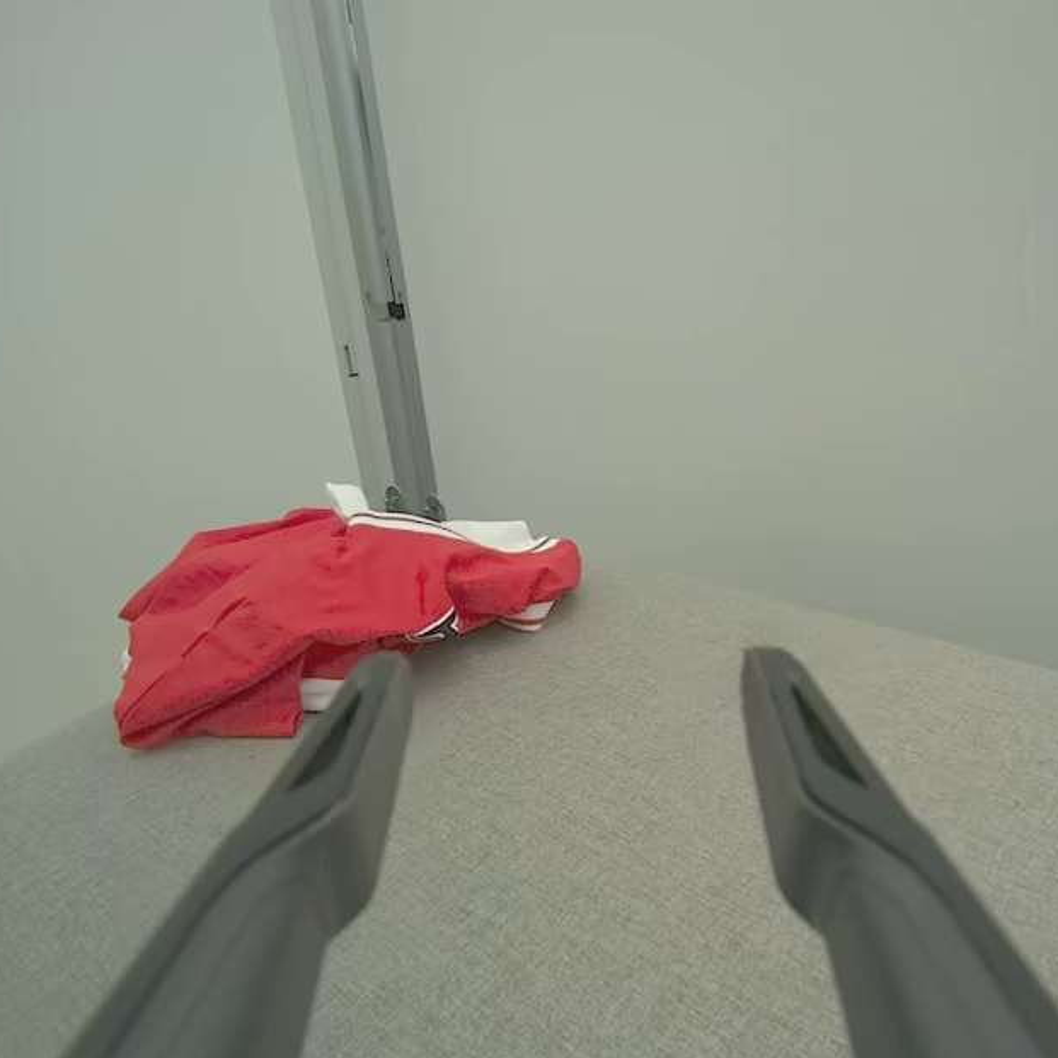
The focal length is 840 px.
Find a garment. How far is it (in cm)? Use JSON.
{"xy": [310, 590], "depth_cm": 43.8}
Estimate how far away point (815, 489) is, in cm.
79.7
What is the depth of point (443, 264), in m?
1.00
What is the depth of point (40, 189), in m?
0.71
